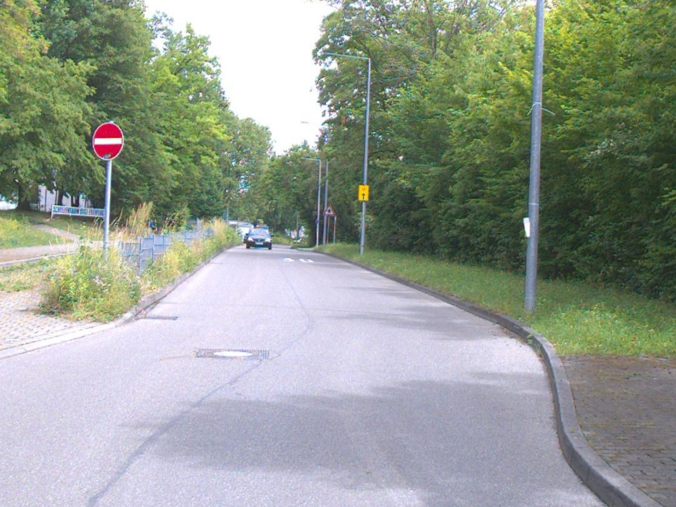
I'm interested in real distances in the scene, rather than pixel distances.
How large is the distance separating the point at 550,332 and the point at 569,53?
8785mm

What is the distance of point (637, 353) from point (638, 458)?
17.8ft

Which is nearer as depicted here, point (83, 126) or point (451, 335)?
point (451, 335)

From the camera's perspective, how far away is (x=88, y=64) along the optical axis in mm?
66822

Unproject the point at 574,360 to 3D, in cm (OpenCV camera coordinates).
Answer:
(248, 108, 1125)

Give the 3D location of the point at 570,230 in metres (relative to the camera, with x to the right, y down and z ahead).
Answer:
(5.18, -0.50, 23.68)

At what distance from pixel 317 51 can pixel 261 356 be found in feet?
131

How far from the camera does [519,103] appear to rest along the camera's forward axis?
2407 centimetres

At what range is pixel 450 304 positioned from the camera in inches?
801

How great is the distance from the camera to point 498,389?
995 centimetres

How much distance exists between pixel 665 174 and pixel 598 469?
35.1 feet

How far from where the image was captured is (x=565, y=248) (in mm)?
22845

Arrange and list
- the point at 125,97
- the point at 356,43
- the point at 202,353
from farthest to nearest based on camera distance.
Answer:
the point at 125,97, the point at 356,43, the point at 202,353

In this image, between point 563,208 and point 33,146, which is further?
point 33,146

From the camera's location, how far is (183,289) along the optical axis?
2180cm

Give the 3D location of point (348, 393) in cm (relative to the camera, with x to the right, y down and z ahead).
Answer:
(9, 118, 939)

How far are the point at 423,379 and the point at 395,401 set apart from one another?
1.45m

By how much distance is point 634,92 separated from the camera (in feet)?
60.1

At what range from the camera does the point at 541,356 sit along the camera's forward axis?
12.5 metres

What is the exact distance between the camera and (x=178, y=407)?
8446 millimetres

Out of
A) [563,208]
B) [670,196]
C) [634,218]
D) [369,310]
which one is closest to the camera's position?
[670,196]

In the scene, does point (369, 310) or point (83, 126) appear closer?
point (369, 310)

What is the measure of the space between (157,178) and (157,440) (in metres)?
66.2
